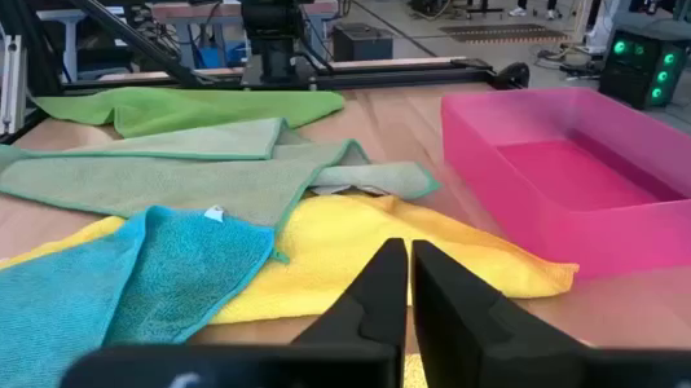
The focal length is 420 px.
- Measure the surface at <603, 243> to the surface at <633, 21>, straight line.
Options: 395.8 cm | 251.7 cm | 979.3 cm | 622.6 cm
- 395.8 cm
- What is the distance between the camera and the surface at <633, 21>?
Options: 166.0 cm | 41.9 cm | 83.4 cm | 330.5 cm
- 330.5 cm
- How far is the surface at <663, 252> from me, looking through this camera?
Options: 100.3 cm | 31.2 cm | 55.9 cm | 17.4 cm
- 31.2 cm
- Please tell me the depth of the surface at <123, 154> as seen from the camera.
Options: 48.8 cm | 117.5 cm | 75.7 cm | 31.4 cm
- 48.8 cm
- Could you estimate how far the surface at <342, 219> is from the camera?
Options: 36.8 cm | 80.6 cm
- 36.8 cm
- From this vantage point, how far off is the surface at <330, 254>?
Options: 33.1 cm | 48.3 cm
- 33.1 cm
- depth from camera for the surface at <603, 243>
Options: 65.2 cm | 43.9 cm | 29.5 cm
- 29.5 cm
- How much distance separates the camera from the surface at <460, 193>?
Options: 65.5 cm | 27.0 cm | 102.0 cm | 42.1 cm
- 42.1 cm
